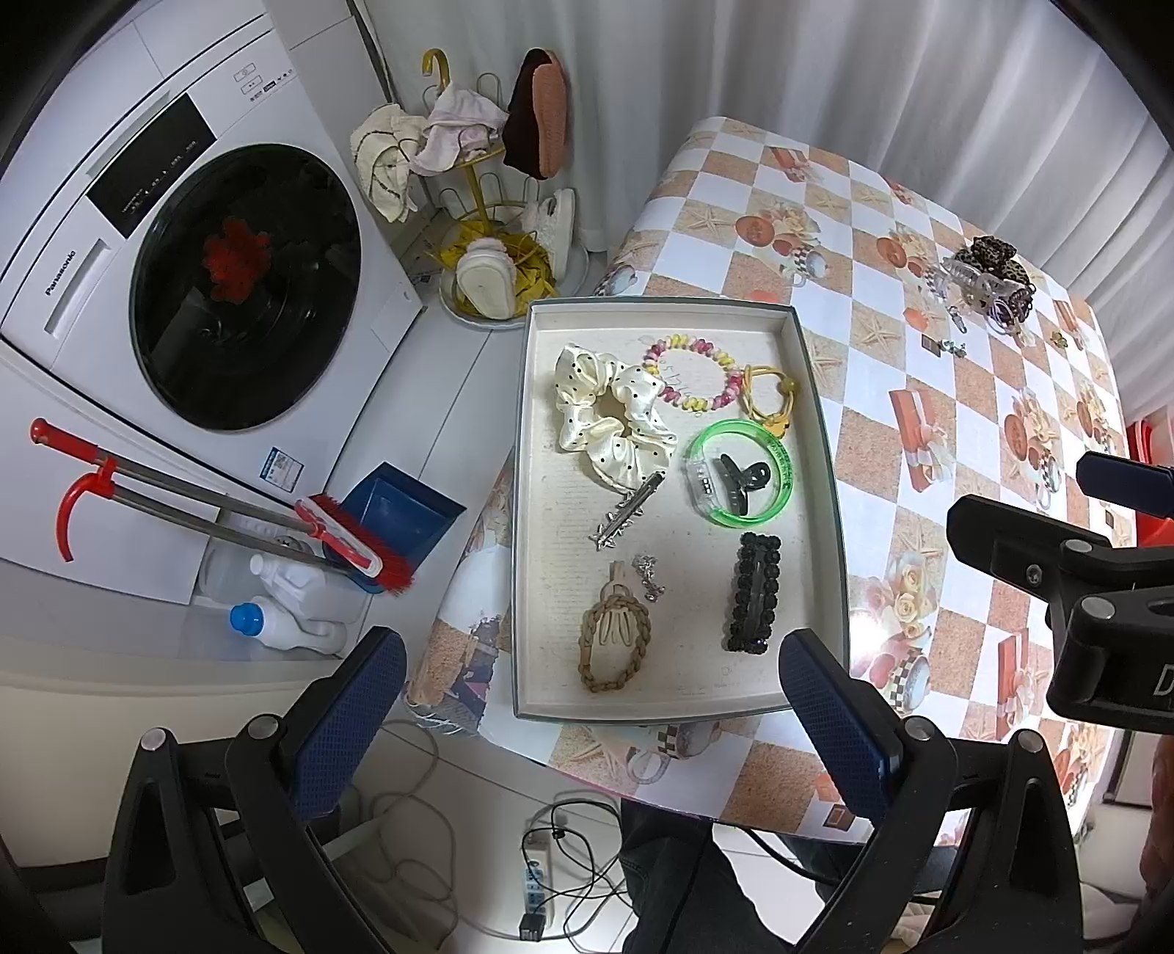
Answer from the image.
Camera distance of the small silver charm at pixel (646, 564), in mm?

295 mm from the camera.

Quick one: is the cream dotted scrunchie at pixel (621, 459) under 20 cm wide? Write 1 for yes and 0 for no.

1

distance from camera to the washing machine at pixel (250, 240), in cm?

Depth: 46.2 cm.

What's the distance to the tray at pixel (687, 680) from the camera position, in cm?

27.7 cm, roughly.

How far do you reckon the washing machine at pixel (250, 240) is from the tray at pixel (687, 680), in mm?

Estimated: 811 mm.

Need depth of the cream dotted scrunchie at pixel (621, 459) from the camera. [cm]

The camera is 29.5 cm from the cream dotted scrunchie at pixel (621, 459).

